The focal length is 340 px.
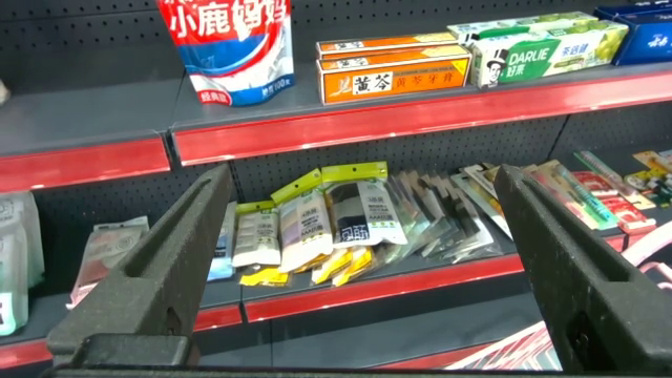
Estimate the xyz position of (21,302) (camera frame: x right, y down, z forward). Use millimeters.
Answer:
(-587, 222, 679)

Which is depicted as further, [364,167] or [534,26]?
[364,167]

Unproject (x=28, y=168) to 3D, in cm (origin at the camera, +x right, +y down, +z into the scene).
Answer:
(-33.8, -2.1, 40.0)

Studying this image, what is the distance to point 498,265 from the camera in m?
0.747

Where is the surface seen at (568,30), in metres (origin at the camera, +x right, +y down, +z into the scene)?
(0.319, -0.207, 0.461)

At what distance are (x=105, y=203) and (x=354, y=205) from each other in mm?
584

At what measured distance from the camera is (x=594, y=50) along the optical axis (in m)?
0.480

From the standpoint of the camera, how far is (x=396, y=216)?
736mm

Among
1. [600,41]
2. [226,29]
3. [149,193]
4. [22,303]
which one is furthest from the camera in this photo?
[149,193]

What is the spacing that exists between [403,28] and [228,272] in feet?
1.909

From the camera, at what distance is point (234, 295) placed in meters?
0.718

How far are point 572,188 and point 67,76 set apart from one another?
111.1 centimetres

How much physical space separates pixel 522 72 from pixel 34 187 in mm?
612

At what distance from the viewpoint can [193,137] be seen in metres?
0.410

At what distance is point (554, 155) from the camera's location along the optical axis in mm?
1032

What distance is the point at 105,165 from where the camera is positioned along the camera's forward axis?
0.409 metres

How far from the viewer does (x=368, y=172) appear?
824mm

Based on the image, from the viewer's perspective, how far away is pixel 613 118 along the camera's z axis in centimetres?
98.2

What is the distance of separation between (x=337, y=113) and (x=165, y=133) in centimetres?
20.5

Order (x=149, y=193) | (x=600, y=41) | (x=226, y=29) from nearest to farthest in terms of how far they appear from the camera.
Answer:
(x=226, y=29) → (x=600, y=41) → (x=149, y=193)

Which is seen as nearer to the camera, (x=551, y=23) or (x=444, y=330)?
(x=551, y=23)

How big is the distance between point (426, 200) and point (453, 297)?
0.417 metres
